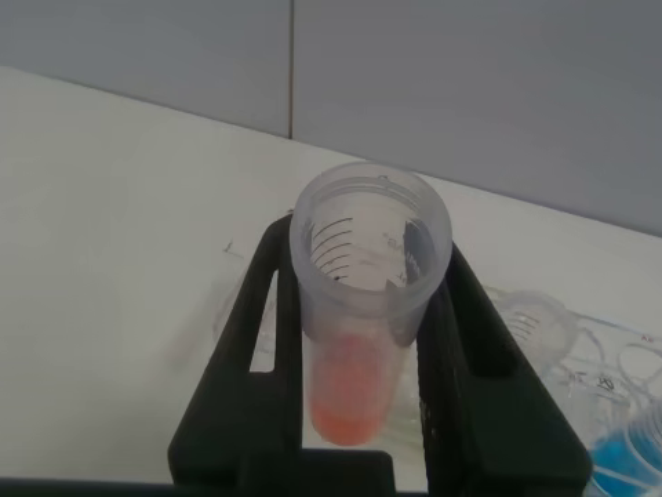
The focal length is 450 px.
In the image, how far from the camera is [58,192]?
0.382m

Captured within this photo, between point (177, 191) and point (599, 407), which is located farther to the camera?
point (177, 191)

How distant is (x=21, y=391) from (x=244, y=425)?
0.266 metres

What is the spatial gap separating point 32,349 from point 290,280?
0.261 meters

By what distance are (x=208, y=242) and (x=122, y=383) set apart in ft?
0.413

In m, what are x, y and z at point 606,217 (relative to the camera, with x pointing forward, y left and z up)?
(0.401, -0.243, 0.027)

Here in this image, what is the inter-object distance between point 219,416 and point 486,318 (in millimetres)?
54

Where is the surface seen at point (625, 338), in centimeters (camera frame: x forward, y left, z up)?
(31.8, -20.7, -6.4)

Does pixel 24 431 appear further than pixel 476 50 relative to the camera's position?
No

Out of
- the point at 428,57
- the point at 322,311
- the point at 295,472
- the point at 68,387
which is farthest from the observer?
the point at 428,57

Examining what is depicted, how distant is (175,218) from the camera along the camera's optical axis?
0.369 meters

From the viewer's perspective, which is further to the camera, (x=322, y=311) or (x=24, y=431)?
(x=24, y=431)

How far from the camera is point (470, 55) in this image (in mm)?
345

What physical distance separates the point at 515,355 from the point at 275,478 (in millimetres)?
49

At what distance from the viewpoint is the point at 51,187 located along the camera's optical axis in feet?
1.265

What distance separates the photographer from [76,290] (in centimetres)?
31.4

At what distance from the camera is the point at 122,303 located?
311mm

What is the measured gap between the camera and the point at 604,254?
373 millimetres

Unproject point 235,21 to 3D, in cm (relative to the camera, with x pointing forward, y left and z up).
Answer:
(38.0, 8.2, 19.4)

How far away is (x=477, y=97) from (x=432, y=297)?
311 mm

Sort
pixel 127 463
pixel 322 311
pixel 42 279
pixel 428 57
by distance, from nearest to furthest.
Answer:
pixel 322 311, pixel 127 463, pixel 42 279, pixel 428 57

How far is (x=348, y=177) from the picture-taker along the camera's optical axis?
0.114m

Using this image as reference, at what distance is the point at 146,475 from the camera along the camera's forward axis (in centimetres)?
23.7
